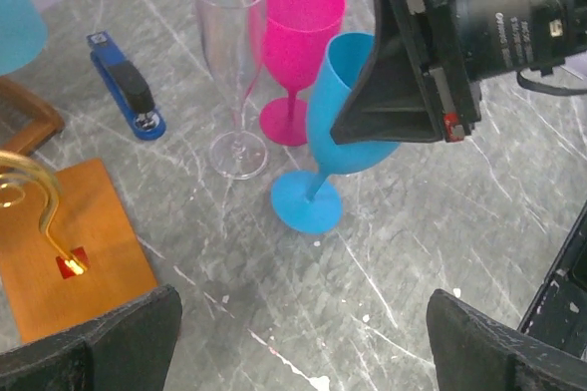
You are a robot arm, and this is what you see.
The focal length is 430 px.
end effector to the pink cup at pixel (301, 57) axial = 297 mm
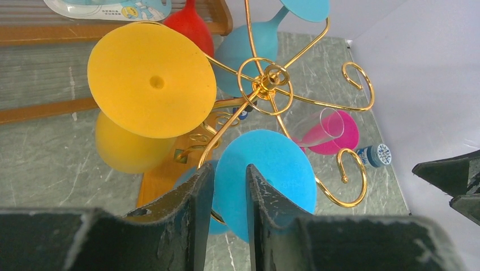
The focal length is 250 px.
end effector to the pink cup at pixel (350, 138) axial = 233 mm
